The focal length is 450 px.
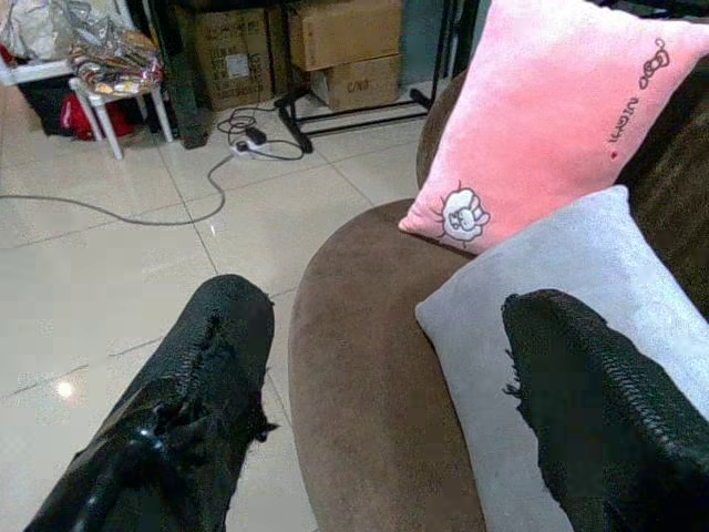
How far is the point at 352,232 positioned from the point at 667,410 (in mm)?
721

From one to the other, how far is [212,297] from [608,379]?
0.068 m

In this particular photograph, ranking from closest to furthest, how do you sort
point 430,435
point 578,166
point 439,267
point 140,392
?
point 140,392 → point 430,435 → point 578,166 → point 439,267

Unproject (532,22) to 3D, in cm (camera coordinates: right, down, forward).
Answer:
(22.6, -30.8, 57.1)

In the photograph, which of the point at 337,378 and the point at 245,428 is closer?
the point at 245,428

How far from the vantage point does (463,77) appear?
0.740 m

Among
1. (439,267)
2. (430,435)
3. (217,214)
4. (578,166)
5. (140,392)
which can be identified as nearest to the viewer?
(140,392)

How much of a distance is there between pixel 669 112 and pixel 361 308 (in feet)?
1.602

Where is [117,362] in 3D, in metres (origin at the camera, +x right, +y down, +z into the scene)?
(-0.549, 0.230, 1.035)

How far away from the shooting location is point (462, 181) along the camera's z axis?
64.9 centimetres

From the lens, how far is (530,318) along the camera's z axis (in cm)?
9.4

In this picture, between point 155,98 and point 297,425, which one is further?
point 155,98

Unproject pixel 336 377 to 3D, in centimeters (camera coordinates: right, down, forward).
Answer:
(-2.4, 14.2, 55.9)

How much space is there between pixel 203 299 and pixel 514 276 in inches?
15.88

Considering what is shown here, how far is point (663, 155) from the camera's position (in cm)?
60.2

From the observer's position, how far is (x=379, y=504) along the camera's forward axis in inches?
18.00

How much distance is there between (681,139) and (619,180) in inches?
3.38

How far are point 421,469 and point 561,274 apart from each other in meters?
0.244

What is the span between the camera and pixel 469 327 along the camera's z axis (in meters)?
0.459

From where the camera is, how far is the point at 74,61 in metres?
1.518

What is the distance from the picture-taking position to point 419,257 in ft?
2.287

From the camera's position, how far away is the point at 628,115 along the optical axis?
0.555m

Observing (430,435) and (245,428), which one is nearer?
(245,428)
